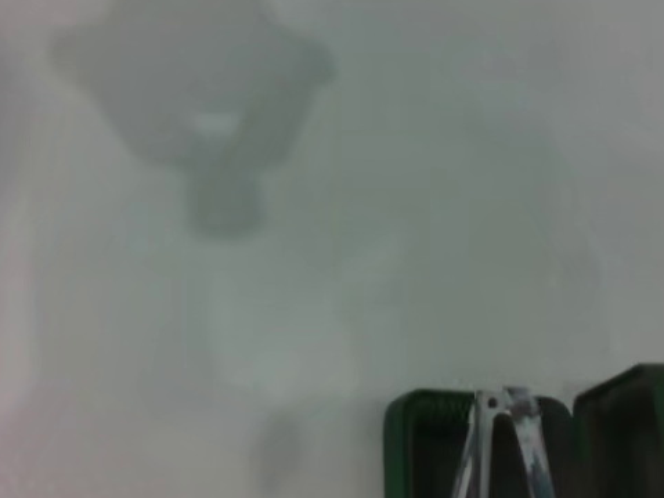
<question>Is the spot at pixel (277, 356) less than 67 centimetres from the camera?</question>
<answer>Yes.</answer>
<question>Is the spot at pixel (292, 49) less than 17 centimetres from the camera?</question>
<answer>No.</answer>
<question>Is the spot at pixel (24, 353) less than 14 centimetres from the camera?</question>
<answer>No.</answer>
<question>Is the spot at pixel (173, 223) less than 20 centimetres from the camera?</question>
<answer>No.</answer>
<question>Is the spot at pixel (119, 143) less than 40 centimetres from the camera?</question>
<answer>Yes.</answer>
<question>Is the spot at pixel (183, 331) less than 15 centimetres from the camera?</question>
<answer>No.</answer>
